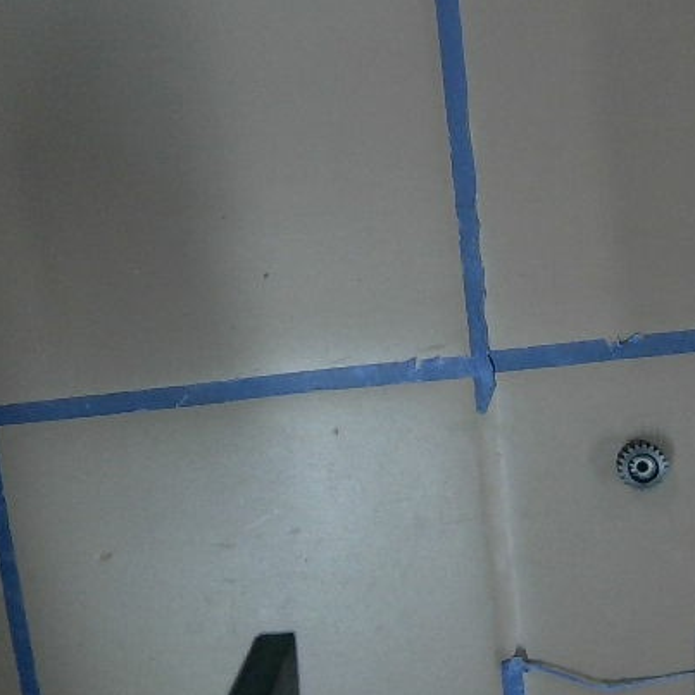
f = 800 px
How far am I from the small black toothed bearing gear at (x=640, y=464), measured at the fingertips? ~21 cm
